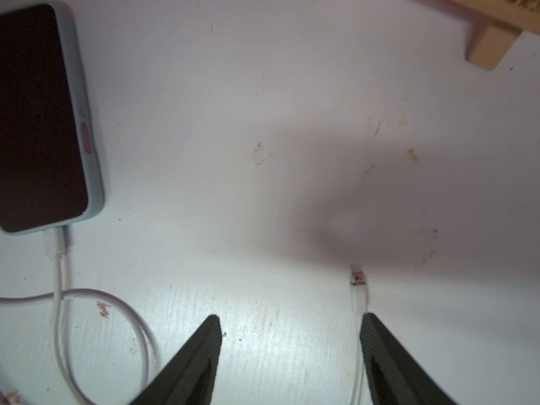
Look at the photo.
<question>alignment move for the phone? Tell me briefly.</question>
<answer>19.1 centimetres to the left and 9.4 centimetres up, roughly.</answer>
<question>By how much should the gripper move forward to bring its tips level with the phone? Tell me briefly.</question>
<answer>Approx. 12.2 centimetres.</answer>
